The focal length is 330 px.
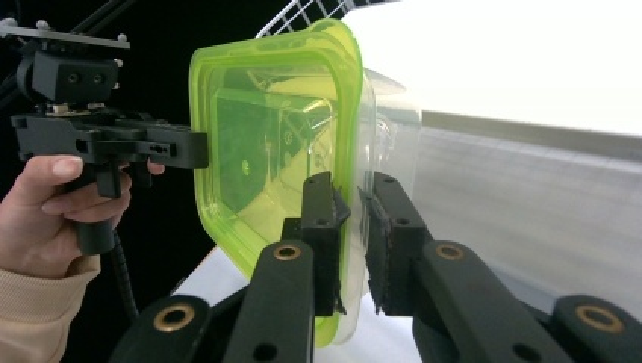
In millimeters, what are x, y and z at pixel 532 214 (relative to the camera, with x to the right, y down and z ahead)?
(209, 32, 322)

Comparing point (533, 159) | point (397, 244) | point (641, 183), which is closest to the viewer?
point (397, 244)

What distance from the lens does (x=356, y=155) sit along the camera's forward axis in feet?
0.327

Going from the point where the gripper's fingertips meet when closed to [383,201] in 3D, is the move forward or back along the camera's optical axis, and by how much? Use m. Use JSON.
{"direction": "back", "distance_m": 0.026}

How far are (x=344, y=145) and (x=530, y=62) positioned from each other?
0.452 meters

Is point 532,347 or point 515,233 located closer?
point 532,347

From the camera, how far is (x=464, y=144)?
422 mm

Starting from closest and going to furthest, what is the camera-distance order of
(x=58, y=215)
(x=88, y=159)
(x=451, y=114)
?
(x=88, y=159), (x=58, y=215), (x=451, y=114)

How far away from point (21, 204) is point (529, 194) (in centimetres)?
43.7

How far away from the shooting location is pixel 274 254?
69mm

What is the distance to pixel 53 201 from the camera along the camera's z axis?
0.230 meters

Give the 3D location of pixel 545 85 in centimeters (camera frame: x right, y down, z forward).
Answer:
(28.0, -11.9, 40.5)

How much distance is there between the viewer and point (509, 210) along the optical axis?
0.337 m

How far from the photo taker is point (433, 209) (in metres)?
0.388

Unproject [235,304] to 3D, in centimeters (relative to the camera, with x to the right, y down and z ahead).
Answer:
(-1.6, 2.3, 6.1)

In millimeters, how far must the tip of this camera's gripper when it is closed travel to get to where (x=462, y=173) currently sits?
327

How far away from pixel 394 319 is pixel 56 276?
31.8 centimetres

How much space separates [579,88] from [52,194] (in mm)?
525

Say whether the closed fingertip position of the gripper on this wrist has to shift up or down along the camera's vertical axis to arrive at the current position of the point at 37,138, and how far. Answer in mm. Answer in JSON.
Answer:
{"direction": "up", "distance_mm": 33}

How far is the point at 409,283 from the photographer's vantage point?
7.3 centimetres

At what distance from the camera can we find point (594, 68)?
385 mm

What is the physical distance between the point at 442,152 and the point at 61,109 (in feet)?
1.308

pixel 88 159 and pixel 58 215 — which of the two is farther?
pixel 58 215

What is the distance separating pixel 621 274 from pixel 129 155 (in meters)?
0.374

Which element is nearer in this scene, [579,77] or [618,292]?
[618,292]

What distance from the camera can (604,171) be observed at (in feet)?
1.020

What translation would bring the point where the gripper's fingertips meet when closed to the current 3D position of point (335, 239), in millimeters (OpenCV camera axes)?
(-5, 7, -36)
